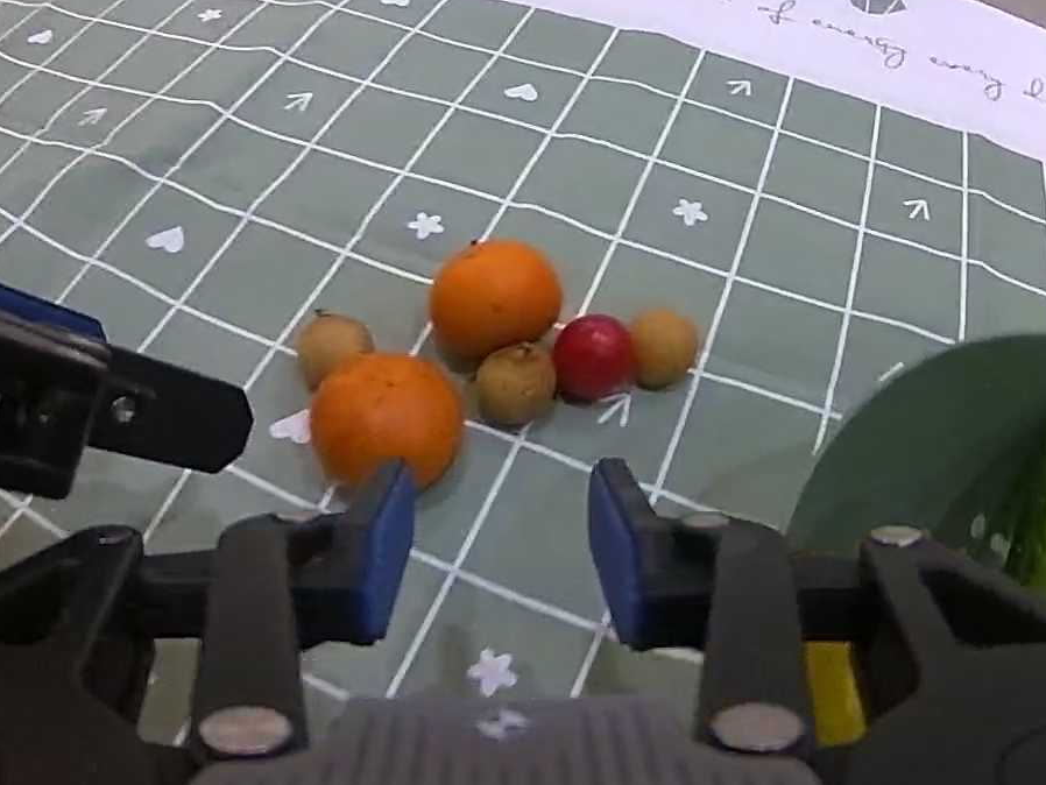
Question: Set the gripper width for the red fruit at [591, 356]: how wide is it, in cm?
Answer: approx. 2.6 cm

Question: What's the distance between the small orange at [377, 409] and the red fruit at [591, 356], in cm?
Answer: approx. 7.2 cm

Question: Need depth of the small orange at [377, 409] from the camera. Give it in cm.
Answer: approx. 24.9 cm

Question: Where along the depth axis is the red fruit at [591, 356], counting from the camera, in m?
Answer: approx. 0.280 m

